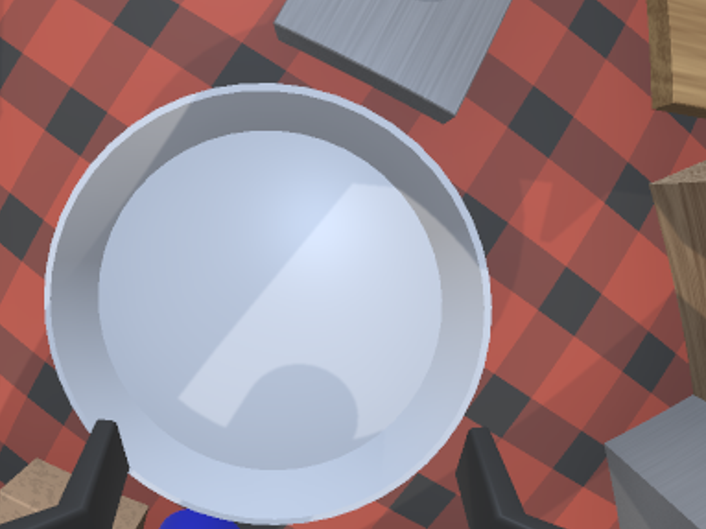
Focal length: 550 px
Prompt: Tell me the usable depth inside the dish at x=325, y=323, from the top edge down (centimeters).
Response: About 1.8 centimetres

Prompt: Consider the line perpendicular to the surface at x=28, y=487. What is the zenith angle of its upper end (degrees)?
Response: About 90°

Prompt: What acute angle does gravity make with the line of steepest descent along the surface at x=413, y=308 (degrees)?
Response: About 90°

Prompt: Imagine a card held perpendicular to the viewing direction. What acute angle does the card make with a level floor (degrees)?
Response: About 7°

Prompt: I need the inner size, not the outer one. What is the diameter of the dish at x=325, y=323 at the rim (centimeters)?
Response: About 13.6 centimetres

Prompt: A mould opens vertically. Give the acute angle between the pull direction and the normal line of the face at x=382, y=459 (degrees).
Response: About 63°

